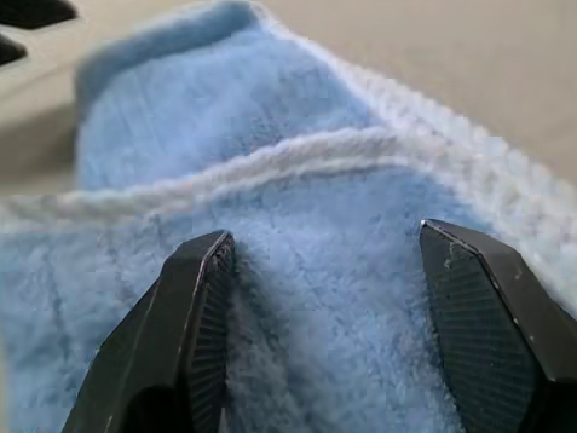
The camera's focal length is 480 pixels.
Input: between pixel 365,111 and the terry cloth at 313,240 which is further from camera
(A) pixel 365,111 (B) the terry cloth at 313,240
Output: A
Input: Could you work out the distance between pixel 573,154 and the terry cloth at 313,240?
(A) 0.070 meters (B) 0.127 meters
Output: A
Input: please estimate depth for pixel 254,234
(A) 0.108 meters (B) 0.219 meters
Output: A
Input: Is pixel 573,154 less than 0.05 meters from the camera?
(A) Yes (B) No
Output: B
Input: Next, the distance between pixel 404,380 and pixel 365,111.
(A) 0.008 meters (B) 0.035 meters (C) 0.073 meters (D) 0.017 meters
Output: C
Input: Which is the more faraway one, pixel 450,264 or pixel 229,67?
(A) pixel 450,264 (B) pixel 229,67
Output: B
